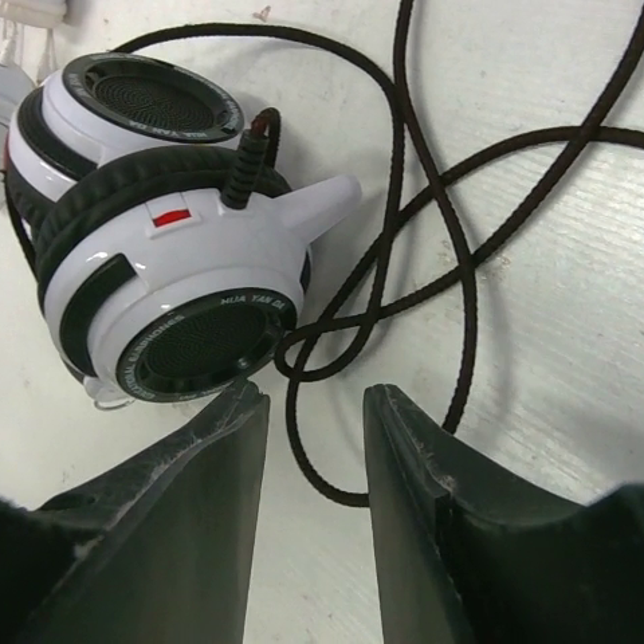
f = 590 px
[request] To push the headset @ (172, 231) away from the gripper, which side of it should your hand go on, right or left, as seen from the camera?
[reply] Right
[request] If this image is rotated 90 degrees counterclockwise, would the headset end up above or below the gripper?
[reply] Below
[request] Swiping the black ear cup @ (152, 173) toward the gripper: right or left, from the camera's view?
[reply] Right
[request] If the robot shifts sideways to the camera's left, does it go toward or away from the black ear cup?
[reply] Toward
